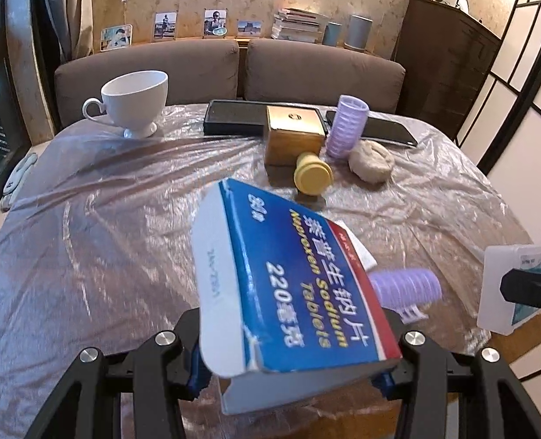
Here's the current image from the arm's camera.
### closest to cam between the spot at pixel x=241, y=90 and the spot at pixel x=353, y=132?
(A) the spot at pixel x=353, y=132
(B) the spot at pixel x=241, y=90
A

### Please tell me the depth of the spot at pixel x=292, y=12 as seen from the camera.
(A) 21 inches
(B) 43 inches
(C) 86 inches
B

### Compare the spot at pixel x=99, y=216 with the spot at pixel x=250, y=56: which one is closer to the camera?
(A) the spot at pixel x=250, y=56
(B) the spot at pixel x=99, y=216
B

### Looking at this photo, what's the depth of the spot at pixel x=299, y=87?
(A) 34 inches
(B) 49 inches
B

### Based on this photo, what's the distance between the spot at pixel x=241, y=90 and the spot at pixel x=294, y=288?
(A) 56 inches
(B) 30 inches
(C) 103 inches
(D) 193 inches
A

